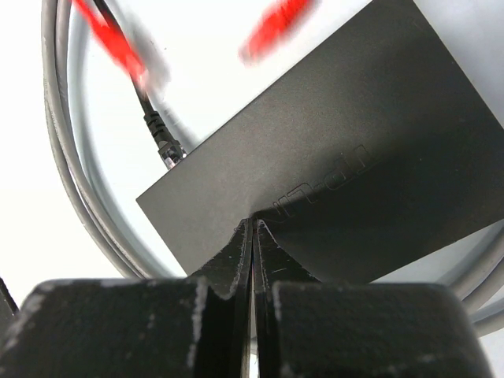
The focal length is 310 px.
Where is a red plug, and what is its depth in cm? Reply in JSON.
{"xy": [280, 16], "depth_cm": 14.2}
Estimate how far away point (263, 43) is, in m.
0.15
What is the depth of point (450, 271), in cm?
14.2
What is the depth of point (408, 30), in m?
0.11
